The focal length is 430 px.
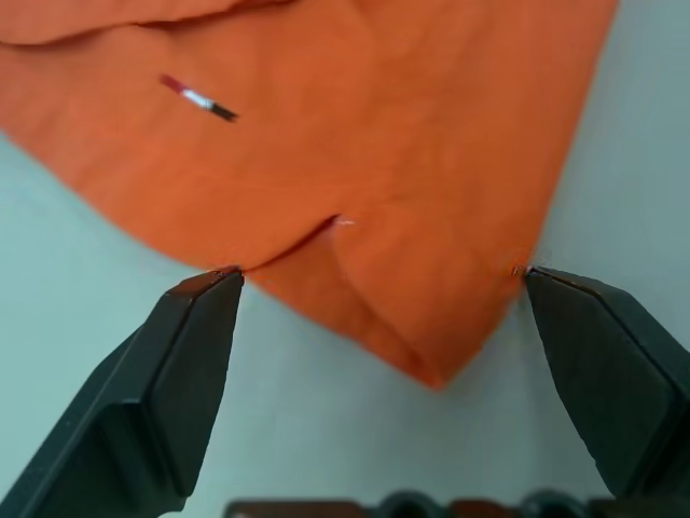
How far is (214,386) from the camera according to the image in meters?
0.082

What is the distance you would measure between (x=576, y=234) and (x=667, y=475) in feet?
0.182

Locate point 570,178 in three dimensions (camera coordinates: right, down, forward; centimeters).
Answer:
(5.6, -2.0, 10.4)

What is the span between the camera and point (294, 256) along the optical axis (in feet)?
0.377

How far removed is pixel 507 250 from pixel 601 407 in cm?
3.9

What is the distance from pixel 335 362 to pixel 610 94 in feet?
0.324

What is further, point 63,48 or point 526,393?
point 63,48

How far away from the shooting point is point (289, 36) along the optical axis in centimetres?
13.1

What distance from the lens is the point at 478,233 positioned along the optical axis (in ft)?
0.331

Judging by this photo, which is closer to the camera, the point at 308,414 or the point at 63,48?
the point at 308,414

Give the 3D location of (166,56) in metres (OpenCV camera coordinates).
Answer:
(-0.060, -0.069, 0.141)

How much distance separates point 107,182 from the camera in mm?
140

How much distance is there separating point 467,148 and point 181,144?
0.089 meters

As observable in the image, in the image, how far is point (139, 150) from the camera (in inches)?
5.49

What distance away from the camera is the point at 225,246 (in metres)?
0.122

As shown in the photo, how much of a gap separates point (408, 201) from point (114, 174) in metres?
0.099

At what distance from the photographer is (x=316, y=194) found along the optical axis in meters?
0.116

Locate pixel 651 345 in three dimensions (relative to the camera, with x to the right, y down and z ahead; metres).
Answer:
(0.048, 0.013, 0.065)

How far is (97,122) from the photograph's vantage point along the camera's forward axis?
0.146m

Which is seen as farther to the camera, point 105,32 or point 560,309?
point 105,32

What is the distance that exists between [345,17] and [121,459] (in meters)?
0.125
